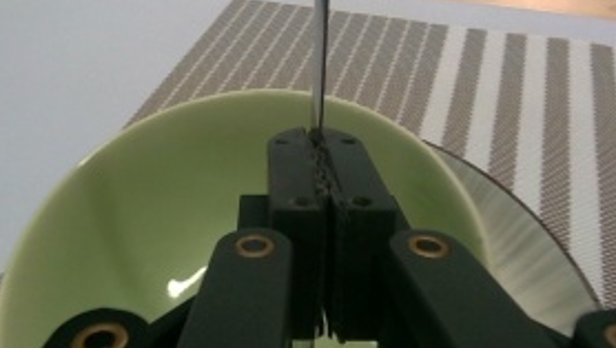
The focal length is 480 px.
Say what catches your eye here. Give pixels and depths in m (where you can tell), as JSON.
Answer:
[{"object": "bowl", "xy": [134, 209], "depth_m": 0.158}, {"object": "thin metal utensil", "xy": [320, 9]}]

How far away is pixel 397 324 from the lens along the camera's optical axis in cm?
7.2

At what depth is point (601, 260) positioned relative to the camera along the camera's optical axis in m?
0.199

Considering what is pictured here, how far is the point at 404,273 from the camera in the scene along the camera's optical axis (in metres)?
0.067

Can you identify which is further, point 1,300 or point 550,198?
point 550,198

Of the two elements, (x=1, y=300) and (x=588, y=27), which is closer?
(x=1, y=300)

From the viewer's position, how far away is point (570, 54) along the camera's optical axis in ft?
0.927

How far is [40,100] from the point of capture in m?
0.276

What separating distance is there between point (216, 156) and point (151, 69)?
15.2 cm

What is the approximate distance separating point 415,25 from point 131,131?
21.8 centimetres

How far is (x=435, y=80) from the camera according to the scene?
27.2 cm

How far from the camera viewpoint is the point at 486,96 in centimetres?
26.3

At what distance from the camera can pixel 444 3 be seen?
326 mm

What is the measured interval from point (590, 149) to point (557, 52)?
0.252 ft

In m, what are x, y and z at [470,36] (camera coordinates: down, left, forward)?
(-0.084, -0.099, 0.298)

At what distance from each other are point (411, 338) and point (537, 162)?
0.190m

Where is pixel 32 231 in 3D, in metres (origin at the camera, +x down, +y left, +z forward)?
(0.016, 0.076, 0.127)

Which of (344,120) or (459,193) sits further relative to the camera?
(344,120)
